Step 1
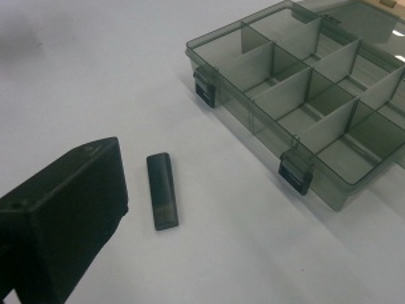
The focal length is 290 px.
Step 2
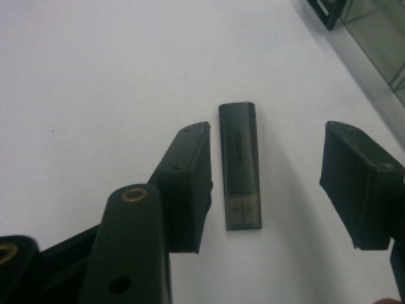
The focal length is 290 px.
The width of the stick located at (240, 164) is 16mm.
